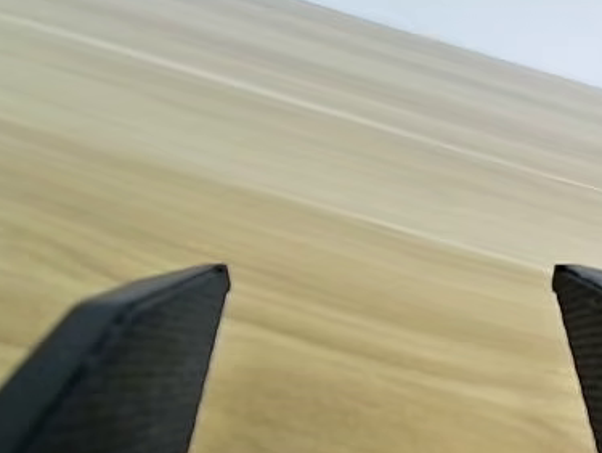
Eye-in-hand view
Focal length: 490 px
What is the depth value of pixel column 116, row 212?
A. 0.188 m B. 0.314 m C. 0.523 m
A
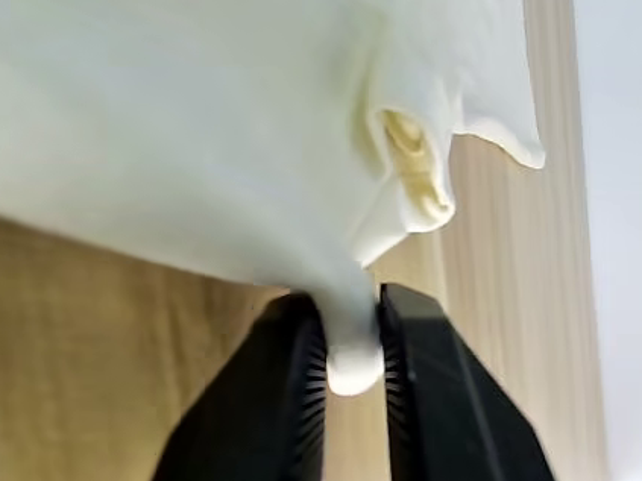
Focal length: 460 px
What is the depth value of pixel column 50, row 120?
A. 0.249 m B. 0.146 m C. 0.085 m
C
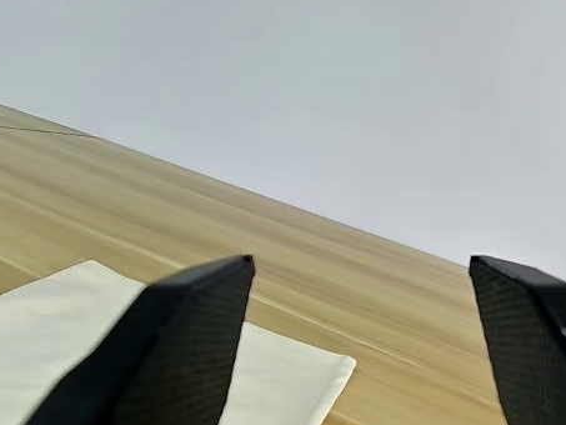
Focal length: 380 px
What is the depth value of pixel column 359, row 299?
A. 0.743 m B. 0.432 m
B
